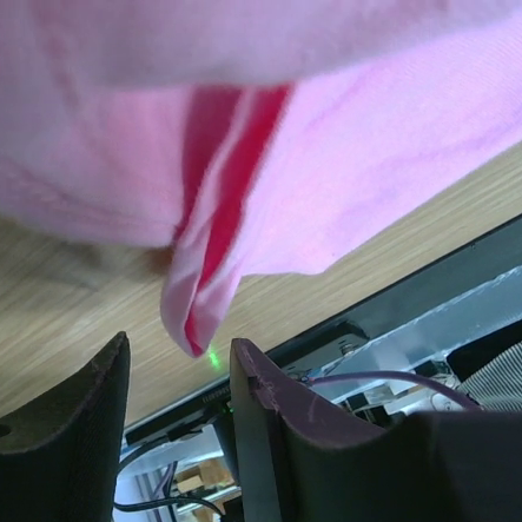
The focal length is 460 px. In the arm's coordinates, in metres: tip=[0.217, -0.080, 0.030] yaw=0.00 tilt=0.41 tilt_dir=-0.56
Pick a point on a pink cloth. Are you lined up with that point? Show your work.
Pink cloth: pixel (78, 114)
Where the gripper would land: (159, 281)
Error right in the picture ≈ -0.012 m
Error up in the picture ≈ 0.082 m
Picture right, in the arm's axes = (cos(yaw), sin(yaw)) = (cos(0.00), sin(0.00)) = (1.000, 0.000)
Picture up, in the arm's axes = (-sin(yaw), cos(yaw)) = (0.000, 1.000)
Move = error right × picture right + error up × picture up = -0.012 × (1.000, 0.000) + 0.082 × (0.000, 1.000) = (-0.012, 0.082) m
Target = tip + move = (0.217, -0.080) + (-0.012, 0.082) = (0.205, 0.002) m
Distance to move = √((-0.012)² + 0.082²) = 0.083 m
Lined up (within 0.02 m)? 0.083 ≥ 0.02, so no
